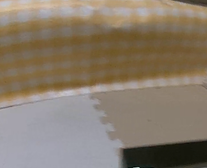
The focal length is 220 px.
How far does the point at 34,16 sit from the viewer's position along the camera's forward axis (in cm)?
37.5

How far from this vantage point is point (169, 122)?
0.403 m

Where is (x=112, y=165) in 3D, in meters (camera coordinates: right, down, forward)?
(0.012, 0.119, 0.299)

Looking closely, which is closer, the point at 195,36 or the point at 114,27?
the point at 114,27

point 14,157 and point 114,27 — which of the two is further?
point 114,27

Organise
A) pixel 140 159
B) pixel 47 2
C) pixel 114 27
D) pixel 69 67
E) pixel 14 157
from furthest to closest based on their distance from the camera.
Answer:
1. pixel 69 67
2. pixel 114 27
3. pixel 47 2
4. pixel 14 157
5. pixel 140 159

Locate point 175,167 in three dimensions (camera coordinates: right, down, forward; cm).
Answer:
(9.5, 11.1, 26.0)

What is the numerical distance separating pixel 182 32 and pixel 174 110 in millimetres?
185

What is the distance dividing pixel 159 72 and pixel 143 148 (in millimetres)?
332

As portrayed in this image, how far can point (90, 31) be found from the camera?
41.6 cm

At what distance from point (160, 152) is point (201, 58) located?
385 mm

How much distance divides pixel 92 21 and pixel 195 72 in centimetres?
33.0

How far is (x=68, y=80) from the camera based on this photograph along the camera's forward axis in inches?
18.93

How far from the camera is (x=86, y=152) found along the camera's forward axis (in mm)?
327

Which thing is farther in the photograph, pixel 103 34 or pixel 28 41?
pixel 103 34

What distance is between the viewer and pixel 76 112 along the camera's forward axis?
43.2cm

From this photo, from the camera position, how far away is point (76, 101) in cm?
47.3

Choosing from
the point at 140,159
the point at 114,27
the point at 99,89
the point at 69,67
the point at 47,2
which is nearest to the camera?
the point at 140,159

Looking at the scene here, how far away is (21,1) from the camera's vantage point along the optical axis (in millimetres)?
372

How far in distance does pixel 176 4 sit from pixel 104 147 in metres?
0.357

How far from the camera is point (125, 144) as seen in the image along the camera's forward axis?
344 mm

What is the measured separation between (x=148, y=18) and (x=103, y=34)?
99 millimetres

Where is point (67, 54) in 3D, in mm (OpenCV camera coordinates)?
(-75, -62, 437)
